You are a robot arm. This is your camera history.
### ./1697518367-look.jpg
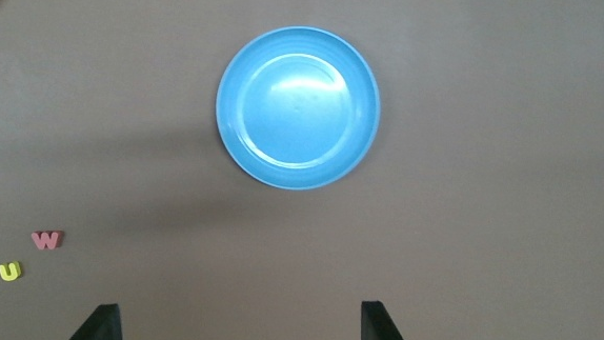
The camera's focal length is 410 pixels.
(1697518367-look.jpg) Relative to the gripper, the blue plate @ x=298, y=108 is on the right.
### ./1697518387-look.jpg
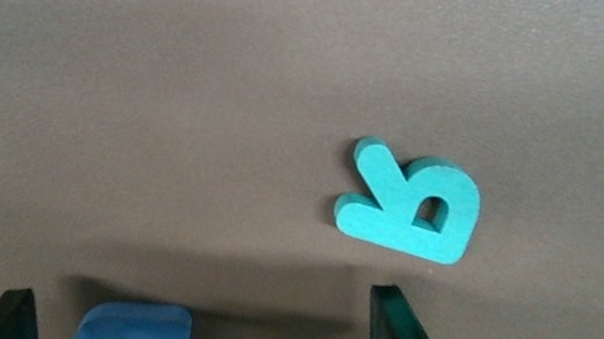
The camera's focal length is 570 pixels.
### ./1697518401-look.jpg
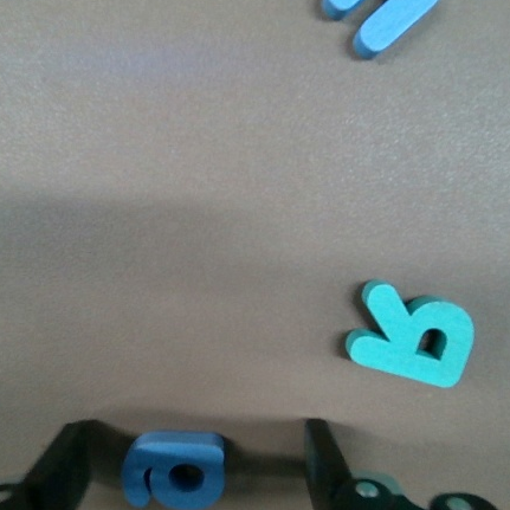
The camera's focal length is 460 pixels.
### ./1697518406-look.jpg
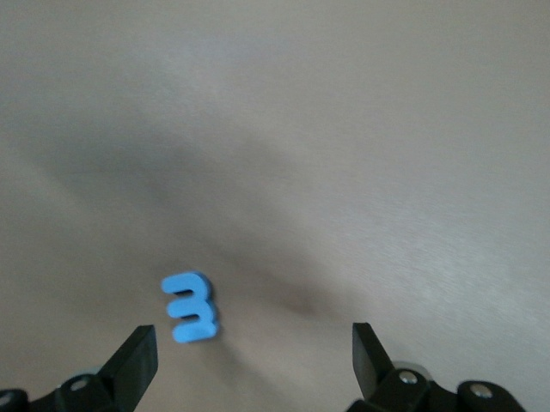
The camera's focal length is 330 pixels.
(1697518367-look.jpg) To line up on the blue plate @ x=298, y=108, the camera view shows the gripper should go up.
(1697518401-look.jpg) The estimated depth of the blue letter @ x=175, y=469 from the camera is 0.151 meters.
